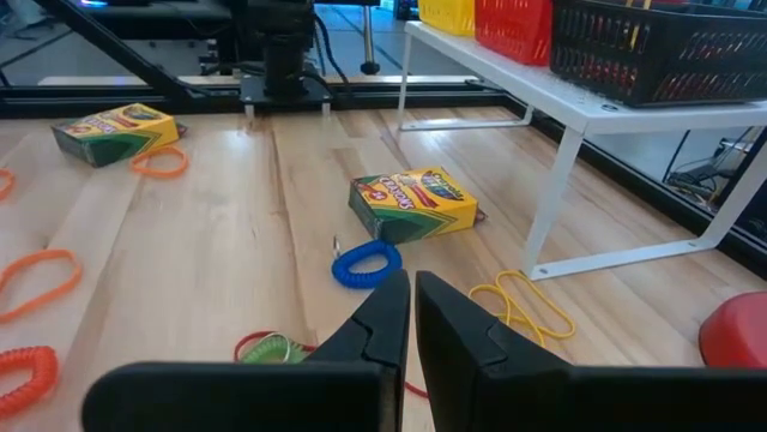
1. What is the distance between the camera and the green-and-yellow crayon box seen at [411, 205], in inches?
13 inches
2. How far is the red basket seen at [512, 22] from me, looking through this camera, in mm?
326 millimeters
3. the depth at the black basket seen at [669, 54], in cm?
22 centimeters
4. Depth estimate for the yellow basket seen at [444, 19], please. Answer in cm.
42 centimeters
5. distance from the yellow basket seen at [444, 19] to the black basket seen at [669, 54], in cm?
26 centimeters
